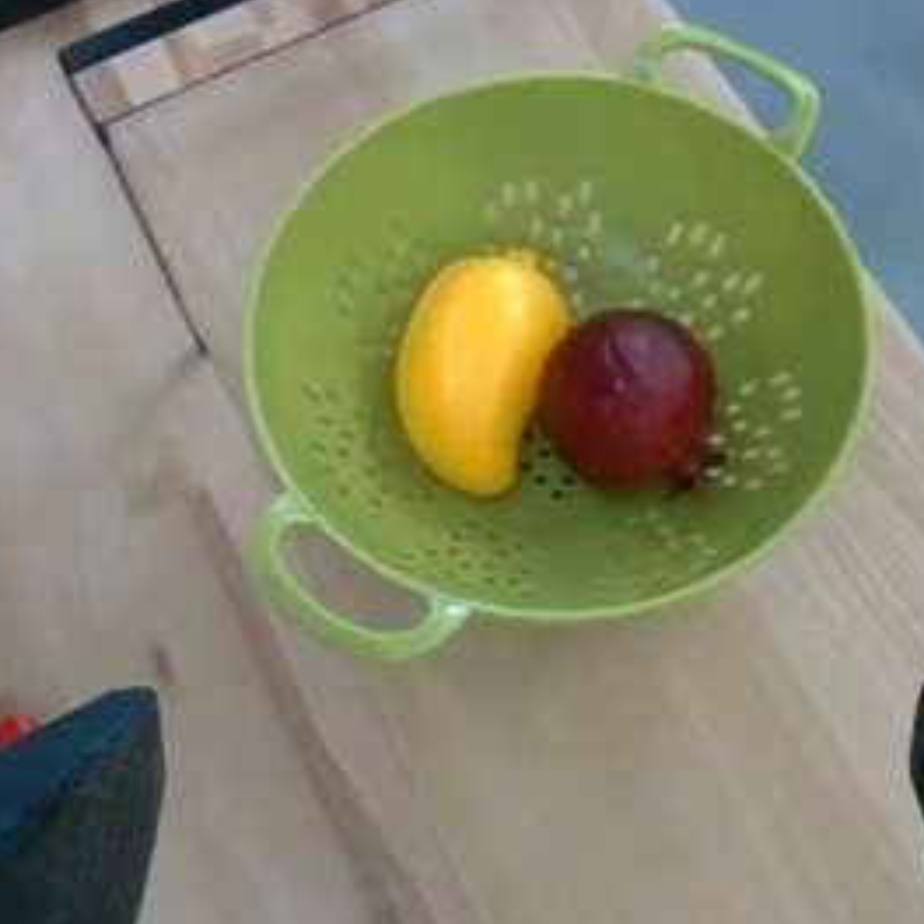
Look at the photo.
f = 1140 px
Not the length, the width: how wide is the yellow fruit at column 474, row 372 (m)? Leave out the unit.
0.039
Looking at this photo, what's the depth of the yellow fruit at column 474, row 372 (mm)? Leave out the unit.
302
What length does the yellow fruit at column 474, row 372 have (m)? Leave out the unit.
0.065
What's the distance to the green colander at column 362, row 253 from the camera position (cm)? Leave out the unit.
31.6
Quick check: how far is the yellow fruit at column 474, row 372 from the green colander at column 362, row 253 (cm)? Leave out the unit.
4.9
